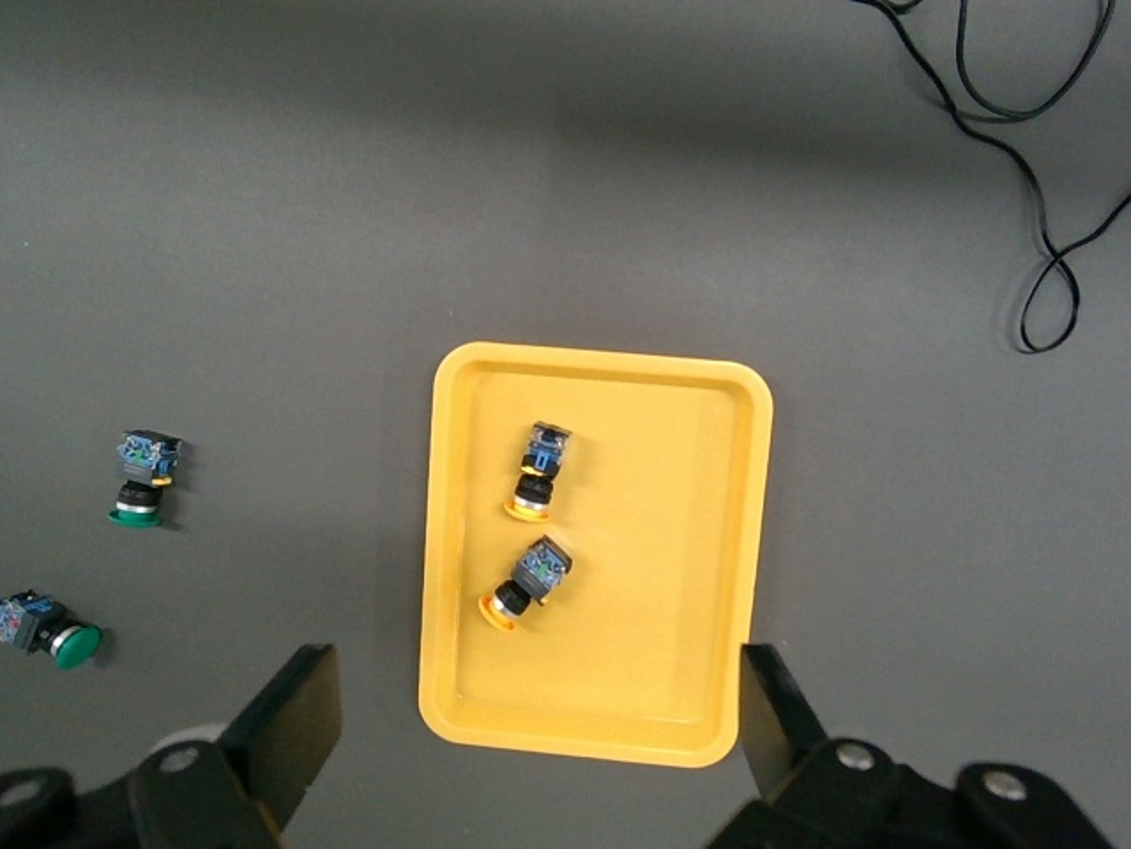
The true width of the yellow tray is 0.265 meters.
